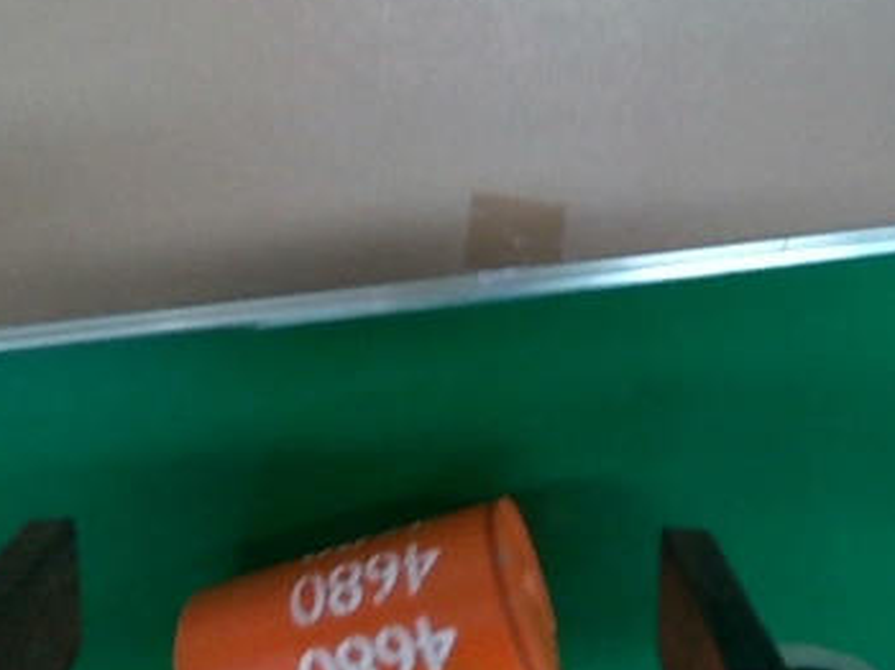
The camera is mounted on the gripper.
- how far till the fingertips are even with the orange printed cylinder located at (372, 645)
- 27 mm
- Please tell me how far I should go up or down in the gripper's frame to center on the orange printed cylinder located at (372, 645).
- down 33 mm
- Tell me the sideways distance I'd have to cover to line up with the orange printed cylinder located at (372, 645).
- left 3 mm
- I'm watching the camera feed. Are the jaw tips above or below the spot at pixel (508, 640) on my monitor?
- above
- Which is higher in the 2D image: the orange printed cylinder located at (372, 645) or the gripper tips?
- the gripper tips
